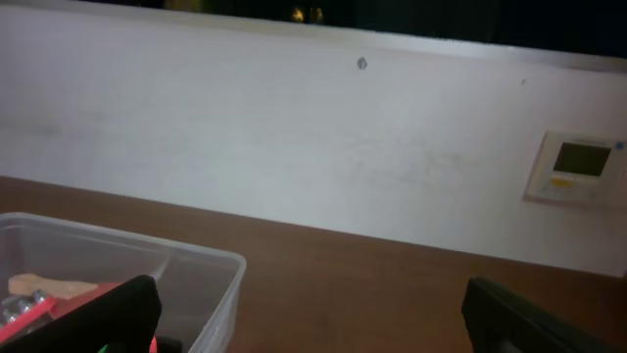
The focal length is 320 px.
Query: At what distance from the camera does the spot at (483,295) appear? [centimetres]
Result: 8.5 cm
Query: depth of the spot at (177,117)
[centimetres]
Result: 64.7 cm
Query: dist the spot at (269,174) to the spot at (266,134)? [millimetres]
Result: 81 mm
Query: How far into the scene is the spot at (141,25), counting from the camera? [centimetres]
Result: 60.2 cm
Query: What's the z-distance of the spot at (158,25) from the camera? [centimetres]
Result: 59.8 cm
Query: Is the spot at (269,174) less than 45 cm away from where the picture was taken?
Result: no
